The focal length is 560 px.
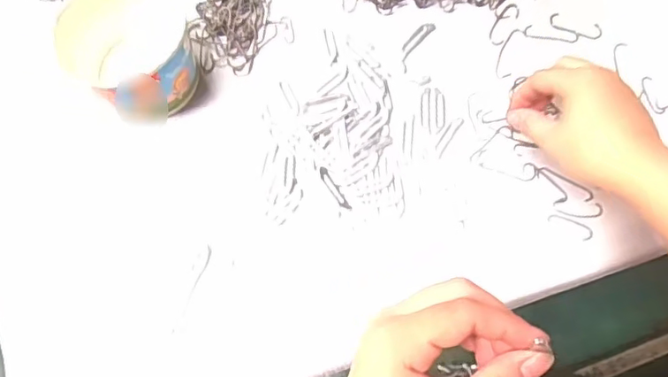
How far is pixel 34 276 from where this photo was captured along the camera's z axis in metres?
0.42

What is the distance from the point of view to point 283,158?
43.9 cm

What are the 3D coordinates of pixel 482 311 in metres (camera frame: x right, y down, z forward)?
(0.063, 0.052, 0.237)

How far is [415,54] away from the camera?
0.47 m

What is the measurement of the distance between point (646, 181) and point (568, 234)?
0.10 m

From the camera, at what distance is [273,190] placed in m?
0.43

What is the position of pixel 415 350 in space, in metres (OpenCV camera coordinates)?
(0.034, 0.067, 0.233)

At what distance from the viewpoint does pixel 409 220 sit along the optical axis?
0.43 m

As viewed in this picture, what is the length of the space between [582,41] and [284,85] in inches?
9.86

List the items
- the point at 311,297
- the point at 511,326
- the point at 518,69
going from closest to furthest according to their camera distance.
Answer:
the point at 511,326 < the point at 311,297 < the point at 518,69

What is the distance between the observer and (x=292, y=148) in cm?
44.1

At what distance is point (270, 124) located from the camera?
0.45 m

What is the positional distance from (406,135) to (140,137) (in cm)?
21.7

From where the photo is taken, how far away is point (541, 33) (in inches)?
18.52

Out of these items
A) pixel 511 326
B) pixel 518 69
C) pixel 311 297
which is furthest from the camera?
pixel 518 69

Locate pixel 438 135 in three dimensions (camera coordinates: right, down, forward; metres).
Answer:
(0.083, -0.042, 0.444)

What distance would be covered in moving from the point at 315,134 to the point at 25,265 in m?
0.24

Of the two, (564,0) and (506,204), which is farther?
(564,0)

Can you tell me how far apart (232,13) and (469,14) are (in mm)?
200

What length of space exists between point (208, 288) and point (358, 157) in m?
0.15

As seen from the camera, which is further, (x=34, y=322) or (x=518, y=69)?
(x=518, y=69)

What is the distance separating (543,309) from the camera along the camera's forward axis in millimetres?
1183
